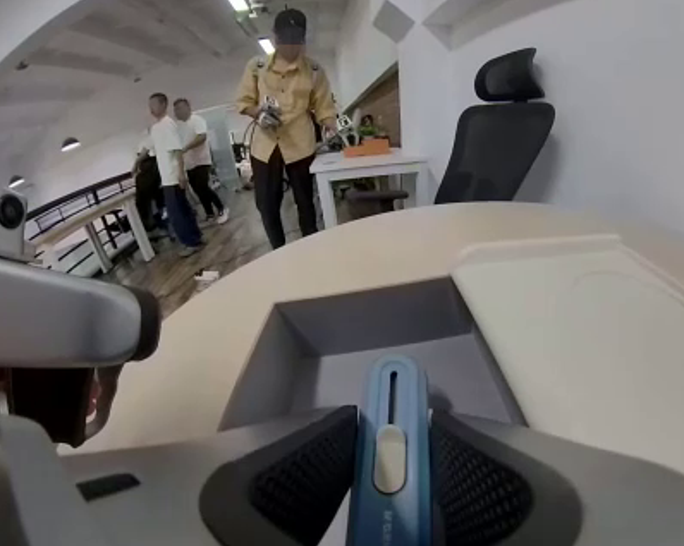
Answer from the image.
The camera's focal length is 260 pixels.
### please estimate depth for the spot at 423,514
The z-distance from the camera to the spot at 423,514 is 7.3 centimetres.

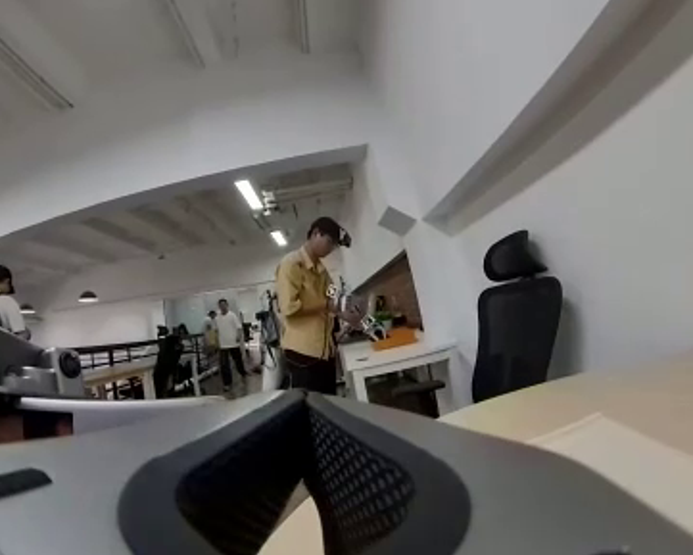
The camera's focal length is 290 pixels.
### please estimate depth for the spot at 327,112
The z-distance from the camera to the spot at 327,112 is 211.9 centimetres.

